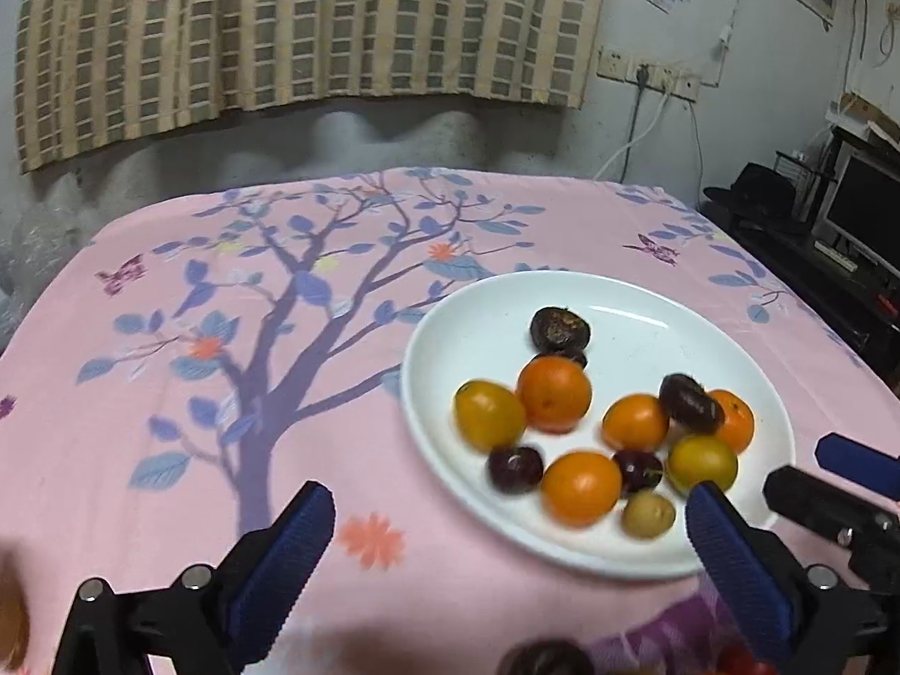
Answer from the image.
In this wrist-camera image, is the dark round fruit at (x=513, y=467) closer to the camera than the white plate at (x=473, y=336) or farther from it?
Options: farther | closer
closer
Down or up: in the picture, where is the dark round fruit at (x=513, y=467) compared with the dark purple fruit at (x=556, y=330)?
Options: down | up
down
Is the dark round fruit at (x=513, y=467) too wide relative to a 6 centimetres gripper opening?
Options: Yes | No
No
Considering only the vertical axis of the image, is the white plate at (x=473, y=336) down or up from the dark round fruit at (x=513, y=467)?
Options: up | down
up
